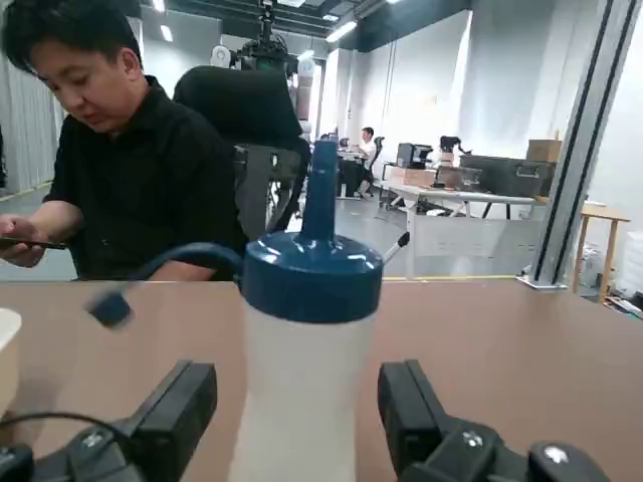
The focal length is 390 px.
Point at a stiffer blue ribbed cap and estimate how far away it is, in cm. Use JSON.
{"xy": [313, 275], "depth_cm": 11.8}
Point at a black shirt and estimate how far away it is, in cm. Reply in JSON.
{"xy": [151, 188], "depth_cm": 75.9}
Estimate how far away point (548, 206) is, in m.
0.640
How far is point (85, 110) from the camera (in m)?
0.665
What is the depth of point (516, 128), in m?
4.397
